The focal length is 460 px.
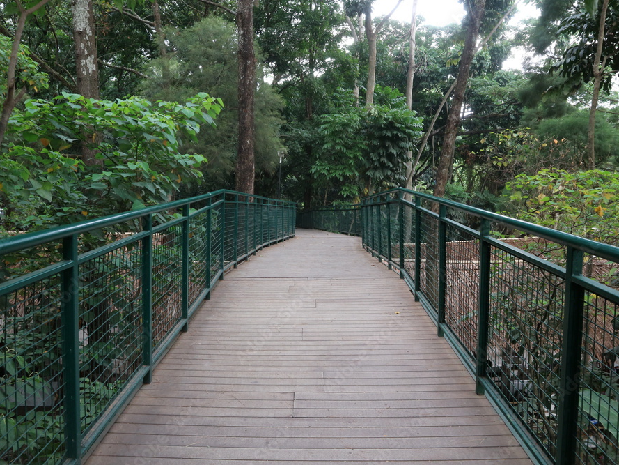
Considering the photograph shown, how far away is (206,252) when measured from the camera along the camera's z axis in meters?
4.81

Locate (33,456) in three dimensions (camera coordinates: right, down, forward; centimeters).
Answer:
(-111, 90, 184)

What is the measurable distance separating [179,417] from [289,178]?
87.5 ft

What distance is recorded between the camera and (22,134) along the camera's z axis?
3726 mm

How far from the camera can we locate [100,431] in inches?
90.5

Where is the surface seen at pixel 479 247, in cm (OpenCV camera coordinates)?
(108, 10, 291)

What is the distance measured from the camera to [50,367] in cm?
200

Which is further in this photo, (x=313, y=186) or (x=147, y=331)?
(x=313, y=186)

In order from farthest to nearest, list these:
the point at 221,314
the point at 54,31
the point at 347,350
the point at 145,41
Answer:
the point at 145,41 → the point at 54,31 → the point at 221,314 → the point at 347,350

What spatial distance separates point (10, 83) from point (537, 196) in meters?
6.32

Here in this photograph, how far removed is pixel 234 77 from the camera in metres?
15.7

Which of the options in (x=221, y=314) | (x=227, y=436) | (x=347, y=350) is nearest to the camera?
(x=227, y=436)

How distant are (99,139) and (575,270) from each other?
14.8 ft

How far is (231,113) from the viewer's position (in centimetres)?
1624

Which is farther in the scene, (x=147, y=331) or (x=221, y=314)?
(x=221, y=314)

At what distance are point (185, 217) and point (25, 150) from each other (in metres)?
1.28

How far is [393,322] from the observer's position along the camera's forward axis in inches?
165

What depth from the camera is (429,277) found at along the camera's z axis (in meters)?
4.36

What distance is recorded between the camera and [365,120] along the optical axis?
19.6 m

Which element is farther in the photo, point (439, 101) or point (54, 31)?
point (439, 101)

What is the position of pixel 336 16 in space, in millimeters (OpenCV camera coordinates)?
(1352, -10735, 22731)

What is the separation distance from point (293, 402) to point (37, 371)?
1402 millimetres

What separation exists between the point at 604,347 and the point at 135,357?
2560 mm
